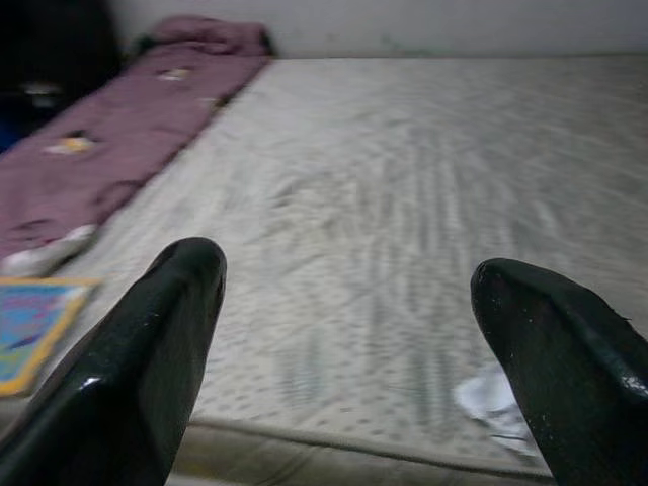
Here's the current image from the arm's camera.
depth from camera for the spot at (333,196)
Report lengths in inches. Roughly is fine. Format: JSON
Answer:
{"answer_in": 28}
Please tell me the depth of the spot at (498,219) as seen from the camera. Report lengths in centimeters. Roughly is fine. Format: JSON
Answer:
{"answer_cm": 64}
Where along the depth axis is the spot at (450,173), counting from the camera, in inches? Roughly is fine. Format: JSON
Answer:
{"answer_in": 30}
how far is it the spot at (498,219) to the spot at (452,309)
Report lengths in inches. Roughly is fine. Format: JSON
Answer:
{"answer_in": 8}
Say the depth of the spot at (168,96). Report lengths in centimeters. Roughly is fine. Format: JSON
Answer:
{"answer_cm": 108}
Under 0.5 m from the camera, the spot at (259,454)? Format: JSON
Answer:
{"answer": true}
